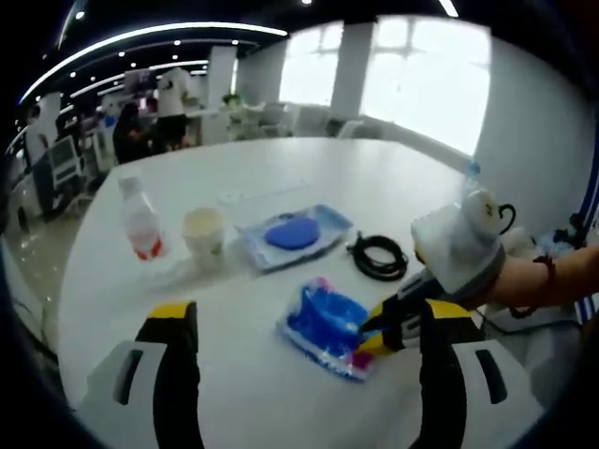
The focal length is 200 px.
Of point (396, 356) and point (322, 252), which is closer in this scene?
point (396, 356)

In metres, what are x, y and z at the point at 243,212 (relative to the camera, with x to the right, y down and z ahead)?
(-0.140, -0.015, 0.426)

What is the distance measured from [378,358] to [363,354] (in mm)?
28

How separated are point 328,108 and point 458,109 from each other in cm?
209.5

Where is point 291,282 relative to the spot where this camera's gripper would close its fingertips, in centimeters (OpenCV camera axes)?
(-2.1, 4.4, 16.8)

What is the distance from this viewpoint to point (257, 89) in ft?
14.751

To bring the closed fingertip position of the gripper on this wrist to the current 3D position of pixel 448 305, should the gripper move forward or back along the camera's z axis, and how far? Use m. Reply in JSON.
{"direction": "back", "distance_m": 0.042}

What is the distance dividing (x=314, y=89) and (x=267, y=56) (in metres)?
2.276

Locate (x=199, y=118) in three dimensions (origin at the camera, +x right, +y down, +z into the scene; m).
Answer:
(-1.577, -1.491, 2.336)

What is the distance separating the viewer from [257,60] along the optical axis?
4.125 metres

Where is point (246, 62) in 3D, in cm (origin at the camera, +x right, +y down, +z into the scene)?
(-189.2, -492.9, 455.3)

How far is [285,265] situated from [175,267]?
190mm

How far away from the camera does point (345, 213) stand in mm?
482

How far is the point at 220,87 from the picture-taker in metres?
4.129

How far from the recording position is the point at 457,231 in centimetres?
10.8

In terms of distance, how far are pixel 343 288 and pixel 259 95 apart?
5.596 m

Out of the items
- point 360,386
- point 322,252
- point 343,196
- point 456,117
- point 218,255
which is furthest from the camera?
point 456,117

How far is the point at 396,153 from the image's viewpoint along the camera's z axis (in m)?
1.298

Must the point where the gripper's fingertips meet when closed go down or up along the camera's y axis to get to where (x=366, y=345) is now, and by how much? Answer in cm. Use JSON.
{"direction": "down", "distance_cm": 8.6}

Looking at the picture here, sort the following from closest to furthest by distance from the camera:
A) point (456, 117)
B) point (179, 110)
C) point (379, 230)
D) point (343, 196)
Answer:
point (379, 230) → point (343, 196) → point (456, 117) → point (179, 110)

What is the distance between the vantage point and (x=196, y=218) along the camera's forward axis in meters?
0.269

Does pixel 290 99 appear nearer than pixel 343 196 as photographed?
No

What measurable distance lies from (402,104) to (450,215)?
262.5 cm

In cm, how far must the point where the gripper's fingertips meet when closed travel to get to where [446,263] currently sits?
10.7

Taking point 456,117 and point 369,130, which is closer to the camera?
point 456,117

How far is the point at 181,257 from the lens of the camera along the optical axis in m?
0.289

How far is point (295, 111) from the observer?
2.325 metres
